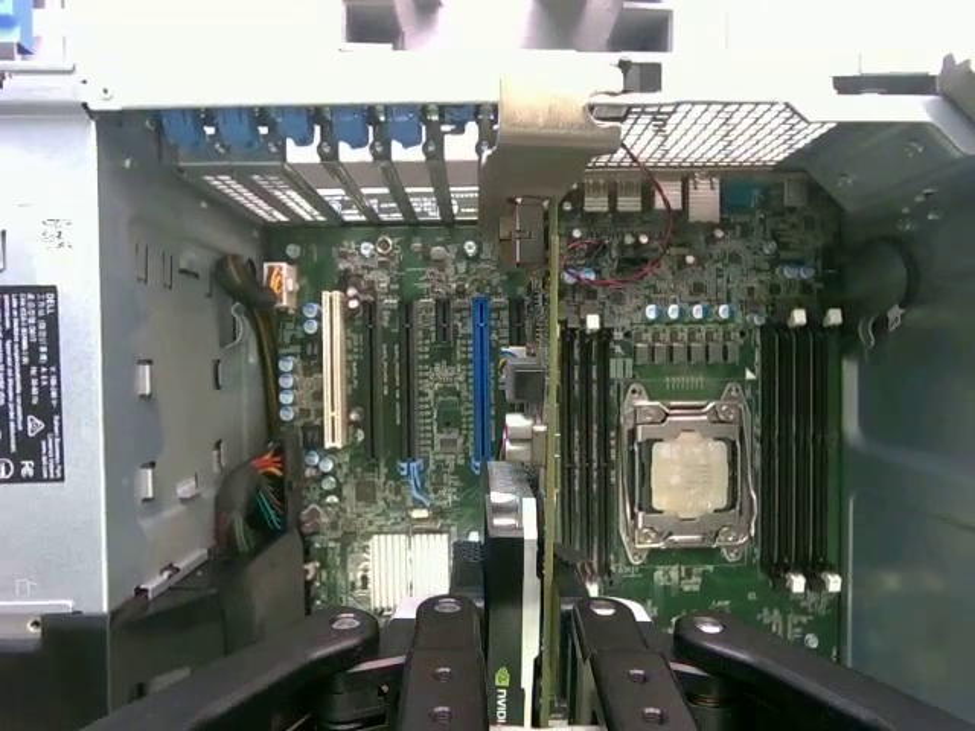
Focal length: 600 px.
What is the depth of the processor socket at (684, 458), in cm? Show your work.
Actual size ~ 8.2 cm
Opposite edges: (683, 402), (688, 547)
Size in the image = sqrt((688 - 683)**2 + (547 - 402)**2) = 145 px
Distance from the camera = focal length * actual size / size in the image = 600 * 8.2 / 145 = 33.9 cm
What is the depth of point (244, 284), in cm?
27.8
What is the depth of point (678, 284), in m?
0.342
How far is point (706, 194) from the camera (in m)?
0.312
